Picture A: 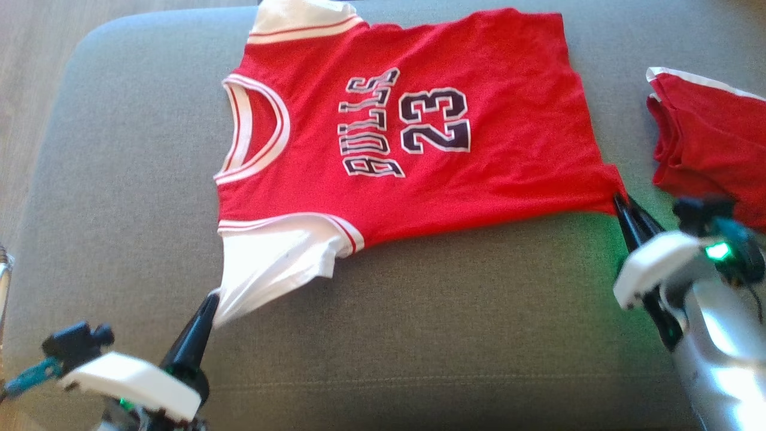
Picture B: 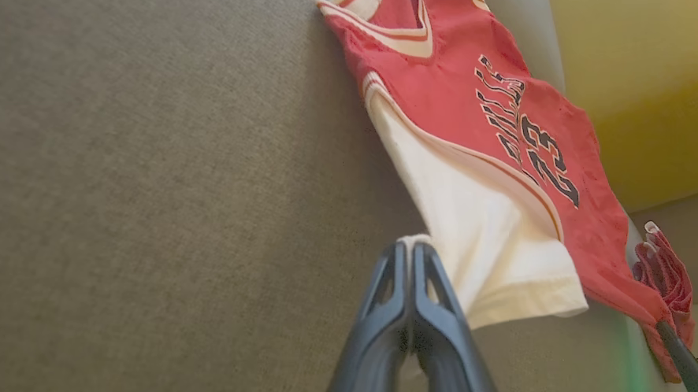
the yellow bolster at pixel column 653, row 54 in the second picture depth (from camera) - 27.6 inches
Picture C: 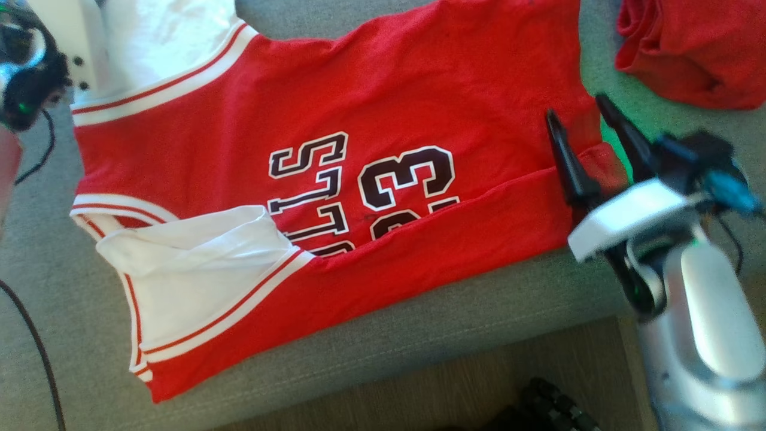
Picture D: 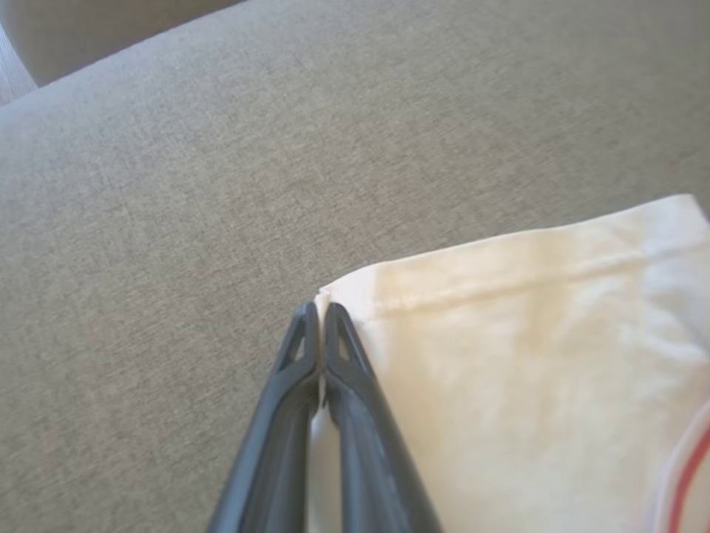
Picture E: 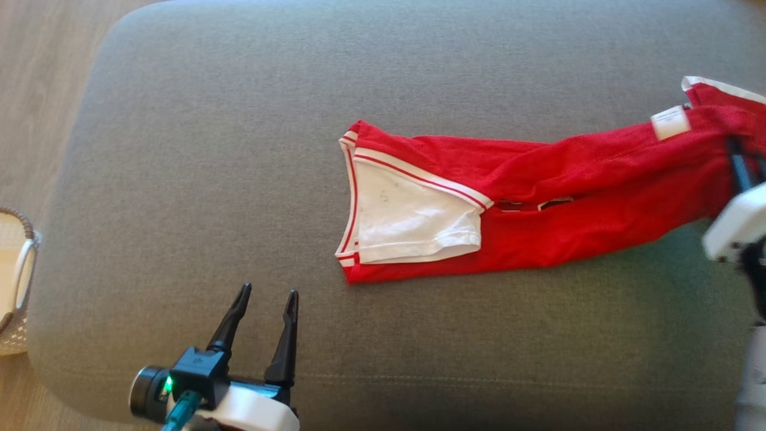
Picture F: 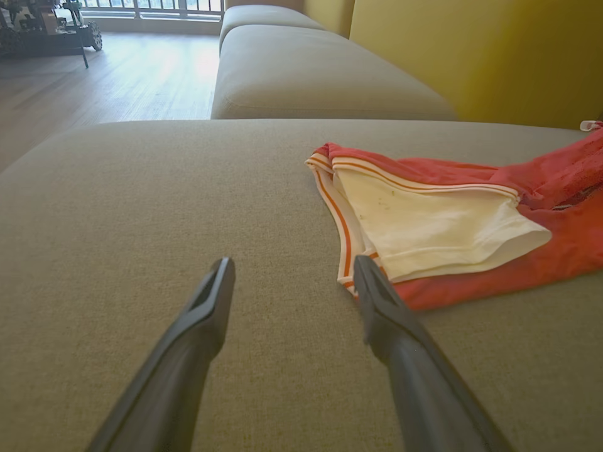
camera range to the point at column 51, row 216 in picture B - 4.9 inches
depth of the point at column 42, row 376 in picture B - 4.5 inches
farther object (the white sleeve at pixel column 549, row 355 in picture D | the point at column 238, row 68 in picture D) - The point at column 238, row 68 in picture D
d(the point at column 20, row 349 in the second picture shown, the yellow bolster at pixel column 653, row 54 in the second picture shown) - 38.3 inches
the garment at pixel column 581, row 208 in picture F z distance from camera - 11.0 inches
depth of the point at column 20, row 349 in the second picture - 4.5 inches
